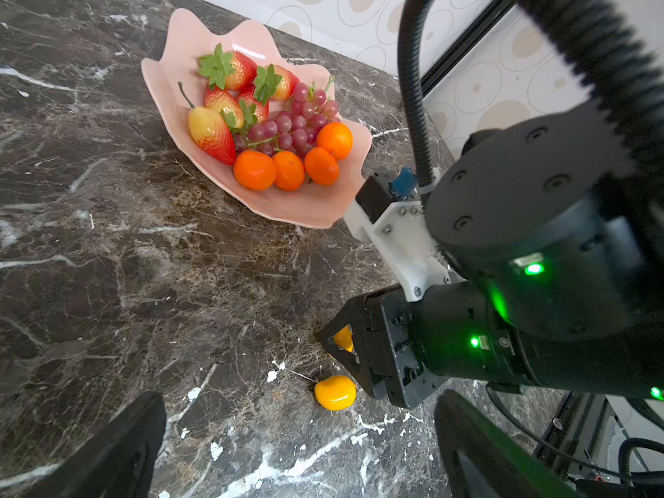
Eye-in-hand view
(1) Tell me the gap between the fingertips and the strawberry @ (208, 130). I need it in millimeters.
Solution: approx 226 mm
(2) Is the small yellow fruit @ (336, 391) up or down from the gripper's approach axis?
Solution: Shift down.
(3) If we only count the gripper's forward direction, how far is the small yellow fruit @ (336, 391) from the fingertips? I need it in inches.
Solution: About 4.1 in.
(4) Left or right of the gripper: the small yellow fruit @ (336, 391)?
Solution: Right, as far as I can tell.
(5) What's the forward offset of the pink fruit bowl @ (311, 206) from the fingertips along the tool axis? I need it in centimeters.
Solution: About 22.9 cm, forward only.
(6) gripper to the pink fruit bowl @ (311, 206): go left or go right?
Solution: Right for the pink fruit bowl @ (311, 206).
